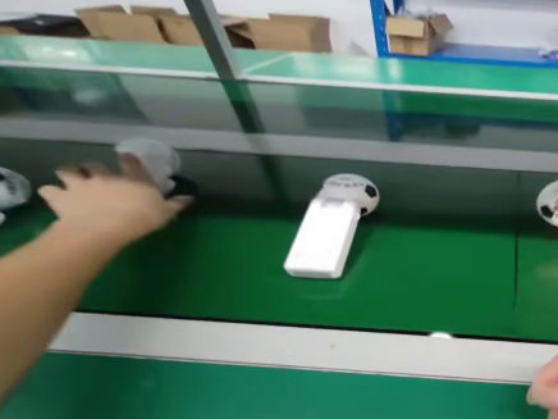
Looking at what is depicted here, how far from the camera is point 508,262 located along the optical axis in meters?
0.34

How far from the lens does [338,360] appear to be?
29.6 cm

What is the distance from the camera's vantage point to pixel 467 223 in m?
0.42

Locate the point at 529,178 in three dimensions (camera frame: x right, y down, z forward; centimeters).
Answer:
(31.5, -6.4, 47.4)

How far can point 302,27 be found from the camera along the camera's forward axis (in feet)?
9.55

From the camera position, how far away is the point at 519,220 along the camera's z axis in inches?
15.63

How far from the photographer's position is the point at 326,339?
0.32 m

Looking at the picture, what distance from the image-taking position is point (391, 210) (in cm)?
49.8

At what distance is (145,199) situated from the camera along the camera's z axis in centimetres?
46.6

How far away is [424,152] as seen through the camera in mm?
675

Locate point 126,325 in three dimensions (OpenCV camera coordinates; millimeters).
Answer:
(-105, 119, 387)
